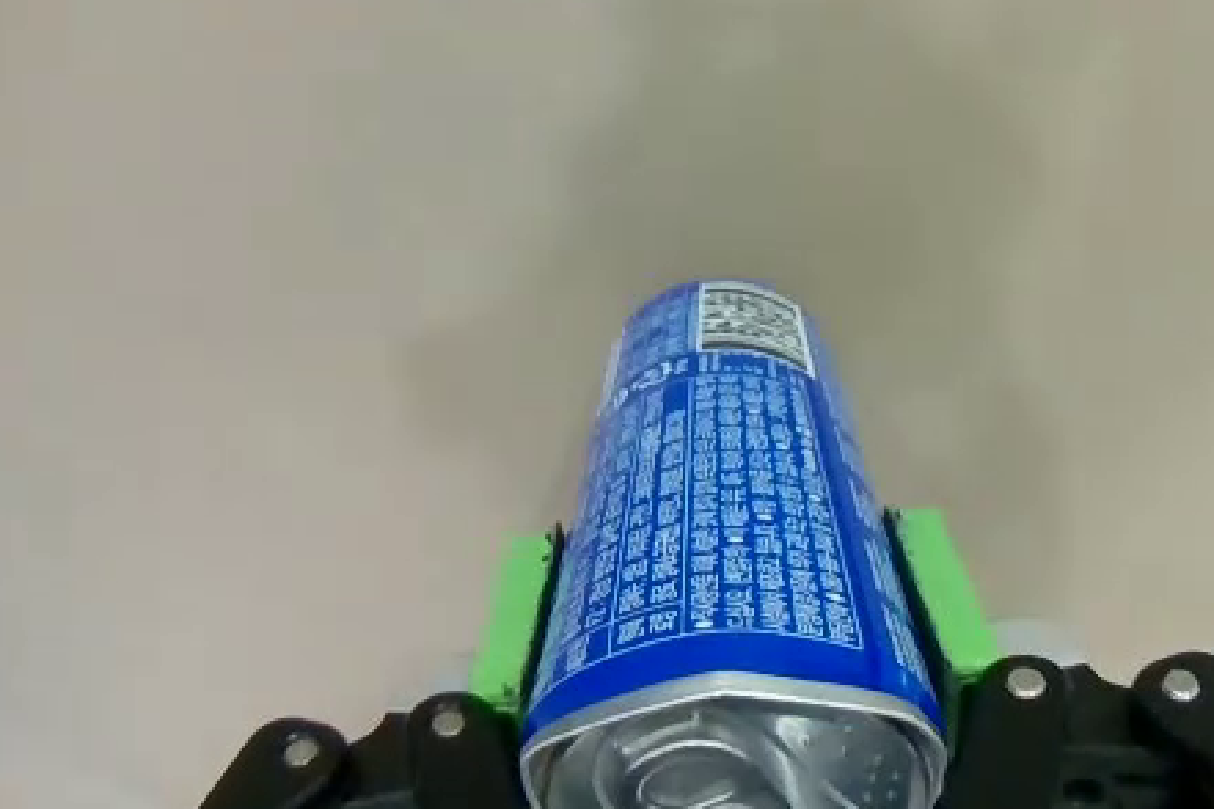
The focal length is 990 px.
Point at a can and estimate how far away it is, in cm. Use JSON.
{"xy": [733, 730], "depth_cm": 9.6}
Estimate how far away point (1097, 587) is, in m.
0.26
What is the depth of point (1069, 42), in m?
0.23
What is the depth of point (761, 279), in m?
0.24
